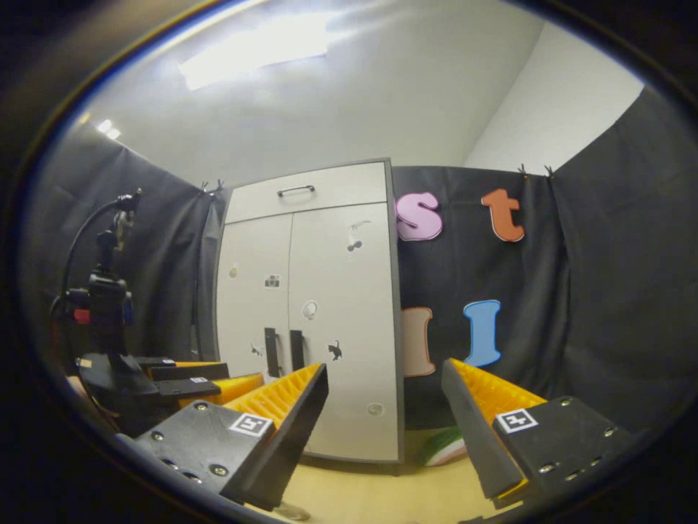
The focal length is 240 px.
[request] What's the depth of the cabinet seen at (323, 313) in this frame?
[1] 0.800 m
[2] 0.532 m
[3] 0.354 m
[4] 1.202 m
[reply] [2]
[request] Checking: how far is the surface at (301, 357) from my camera right now?
[1] 0.929 m
[2] 0.494 m
[reply] [2]
[request] Which has the lower depth value, the surface at (404, 332) or the surface at (357, 387)?
[1] the surface at (357, 387)
[2] the surface at (404, 332)
[reply] [1]
[request] How far is the surface at (558, 302) from where the picture was taken?
[1] 0.311 m
[2] 0.677 m
[reply] [2]
